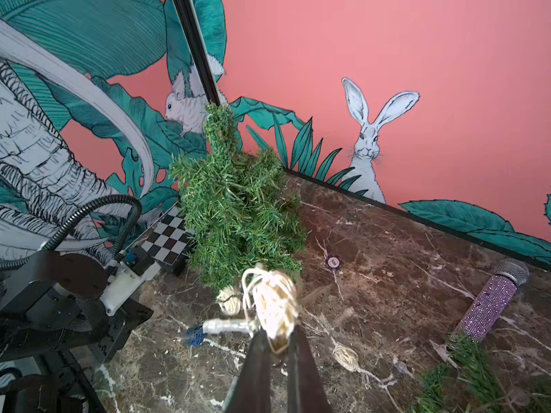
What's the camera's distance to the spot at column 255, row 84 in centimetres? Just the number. 69.7
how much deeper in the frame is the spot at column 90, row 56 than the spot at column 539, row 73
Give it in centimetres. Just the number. 15.7
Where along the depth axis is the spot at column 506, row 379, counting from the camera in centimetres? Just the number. 39.0
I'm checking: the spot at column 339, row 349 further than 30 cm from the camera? yes
